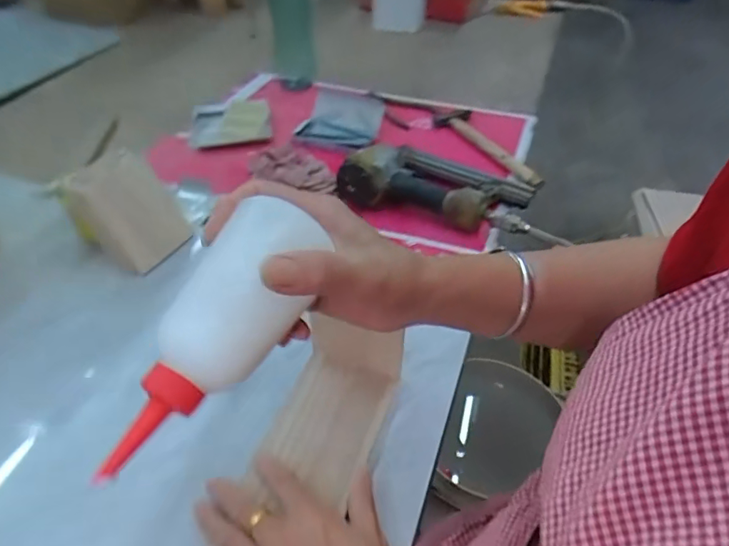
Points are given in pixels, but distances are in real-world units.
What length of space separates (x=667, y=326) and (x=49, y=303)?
0.540 metres

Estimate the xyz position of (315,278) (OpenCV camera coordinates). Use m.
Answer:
(-0.024, 0.003, 0.259)

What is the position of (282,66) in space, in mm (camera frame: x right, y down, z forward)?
(-188, -474, 1210)

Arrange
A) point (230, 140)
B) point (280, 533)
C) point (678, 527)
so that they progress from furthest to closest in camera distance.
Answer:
point (230, 140) → point (280, 533) → point (678, 527)

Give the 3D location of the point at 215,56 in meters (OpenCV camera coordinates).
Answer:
(-0.303, -0.440, 1.075)

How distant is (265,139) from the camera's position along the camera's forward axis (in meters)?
0.868

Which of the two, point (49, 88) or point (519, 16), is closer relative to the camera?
point (49, 88)

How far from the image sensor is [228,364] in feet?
0.836

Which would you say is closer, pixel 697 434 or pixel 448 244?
pixel 697 434

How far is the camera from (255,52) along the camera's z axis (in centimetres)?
109.4

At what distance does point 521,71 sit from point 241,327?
44.05 inches

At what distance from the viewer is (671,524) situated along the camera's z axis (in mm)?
190

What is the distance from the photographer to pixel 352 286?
0.881 ft

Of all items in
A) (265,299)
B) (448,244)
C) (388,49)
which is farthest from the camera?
(388,49)

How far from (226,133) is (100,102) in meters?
0.300

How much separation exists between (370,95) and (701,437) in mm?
874

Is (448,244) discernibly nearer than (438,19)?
Yes

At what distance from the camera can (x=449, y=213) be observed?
0.660 metres

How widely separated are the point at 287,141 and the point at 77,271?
415mm

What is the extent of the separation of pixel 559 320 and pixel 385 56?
2.787ft

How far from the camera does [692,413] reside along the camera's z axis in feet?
0.638

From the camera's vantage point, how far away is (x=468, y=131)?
0.881 meters

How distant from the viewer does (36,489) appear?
16.08 inches
